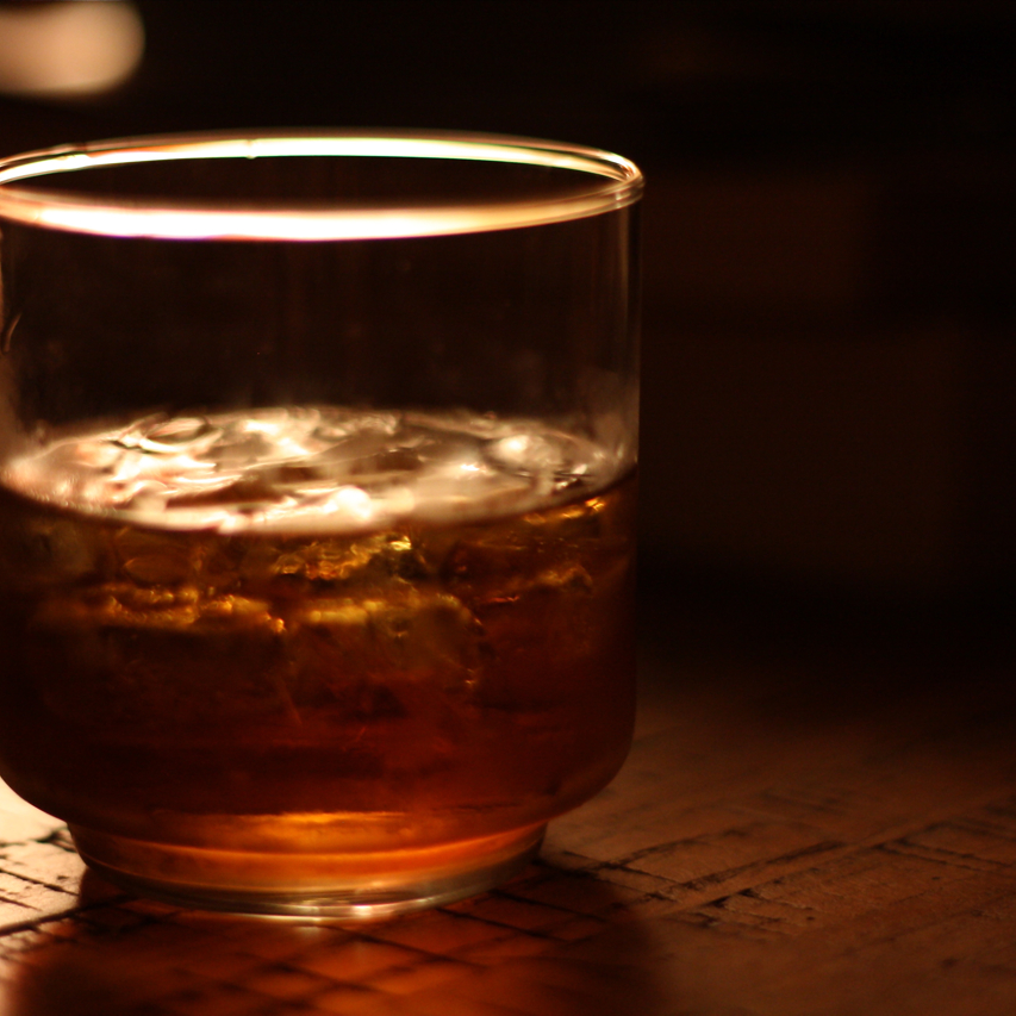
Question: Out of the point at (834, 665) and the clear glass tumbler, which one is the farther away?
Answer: the point at (834, 665)

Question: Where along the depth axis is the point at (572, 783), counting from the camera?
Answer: 360 mm

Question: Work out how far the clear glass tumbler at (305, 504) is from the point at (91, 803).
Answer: 45 mm

